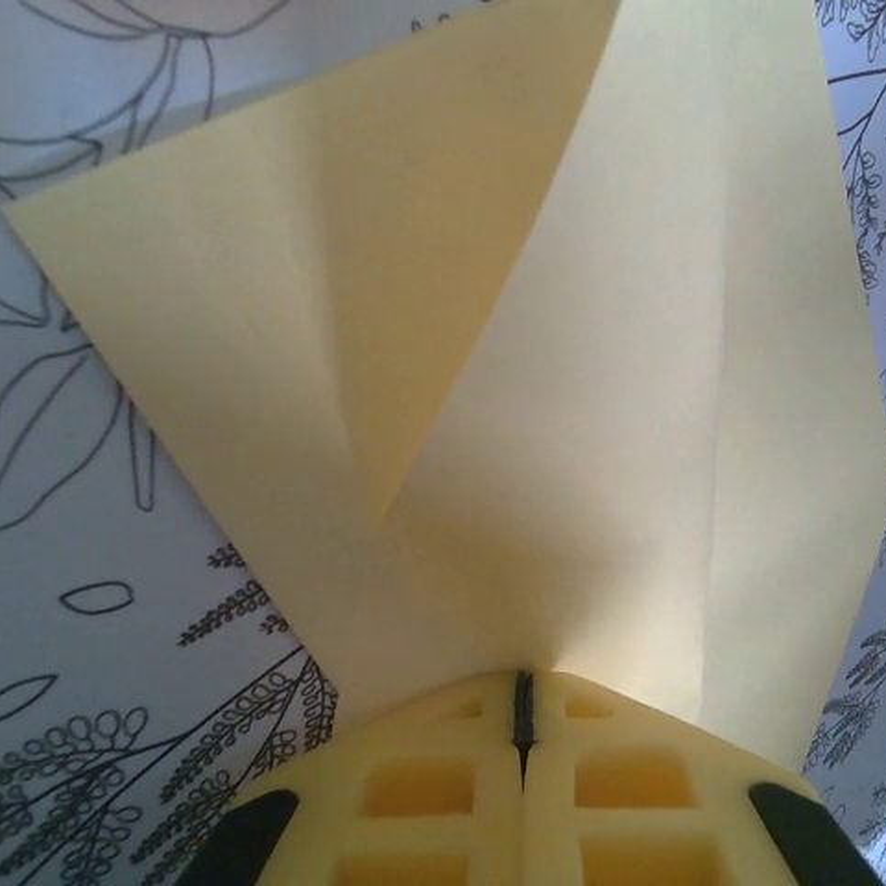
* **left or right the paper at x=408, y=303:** Left.
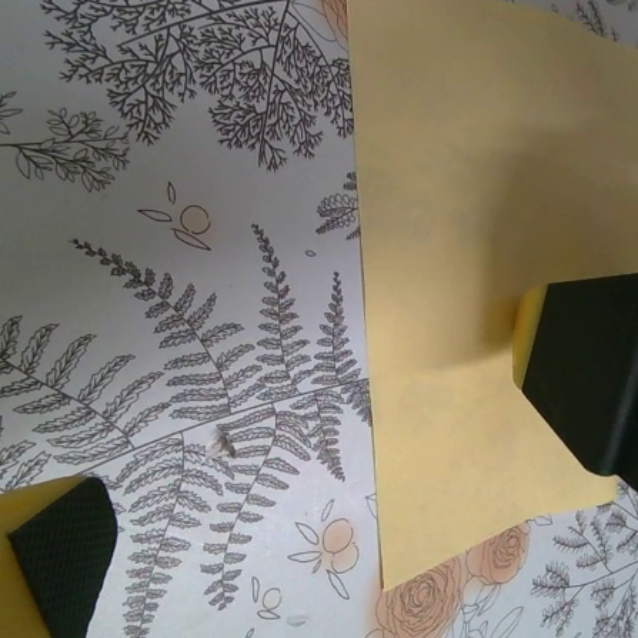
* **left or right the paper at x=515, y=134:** Right.
